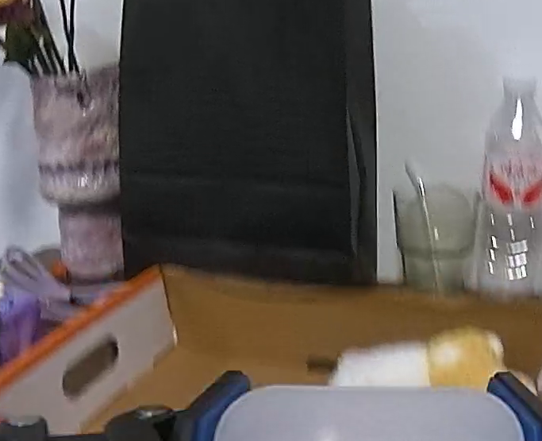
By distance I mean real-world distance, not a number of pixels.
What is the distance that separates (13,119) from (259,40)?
1.609 ft

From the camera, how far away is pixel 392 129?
1.989ft

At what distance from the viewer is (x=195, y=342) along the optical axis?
50.5 centimetres

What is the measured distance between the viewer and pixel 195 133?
573mm

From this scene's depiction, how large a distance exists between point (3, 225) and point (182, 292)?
544 millimetres

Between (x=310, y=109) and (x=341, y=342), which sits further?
(x=310, y=109)

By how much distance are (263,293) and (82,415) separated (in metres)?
0.169

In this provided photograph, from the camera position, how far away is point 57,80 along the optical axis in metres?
0.611

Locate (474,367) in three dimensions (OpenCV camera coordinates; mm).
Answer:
(126, 93, 347)

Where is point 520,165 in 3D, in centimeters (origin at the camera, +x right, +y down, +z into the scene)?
(22.9, -5.2, 50.9)

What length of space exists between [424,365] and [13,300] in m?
0.322

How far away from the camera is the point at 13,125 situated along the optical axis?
83.7 centimetres

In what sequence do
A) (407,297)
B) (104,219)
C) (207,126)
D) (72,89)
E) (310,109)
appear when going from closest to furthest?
1. (407,297)
2. (310,109)
3. (207,126)
4. (72,89)
5. (104,219)

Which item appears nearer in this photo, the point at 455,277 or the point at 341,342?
the point at 341,342

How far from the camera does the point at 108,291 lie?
619mm

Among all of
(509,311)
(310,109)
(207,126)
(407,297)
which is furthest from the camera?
(207,126)

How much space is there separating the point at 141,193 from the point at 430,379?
14.55 inches

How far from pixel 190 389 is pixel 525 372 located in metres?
0.255

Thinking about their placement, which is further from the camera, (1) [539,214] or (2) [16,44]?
(2) [16,44]

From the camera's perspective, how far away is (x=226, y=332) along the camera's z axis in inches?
19.26

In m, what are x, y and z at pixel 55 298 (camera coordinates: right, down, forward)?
(-0.235, 0.081, 0.608)

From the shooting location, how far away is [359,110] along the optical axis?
53.6 cm

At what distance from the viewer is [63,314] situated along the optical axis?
0.576 meters
